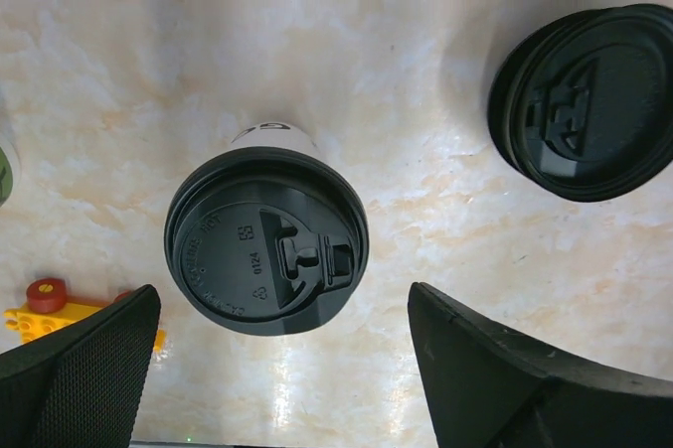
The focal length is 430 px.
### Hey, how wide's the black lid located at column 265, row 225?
3.3 in.

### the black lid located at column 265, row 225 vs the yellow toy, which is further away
The yellow toy.

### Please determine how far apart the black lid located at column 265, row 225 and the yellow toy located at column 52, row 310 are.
9.0 in.

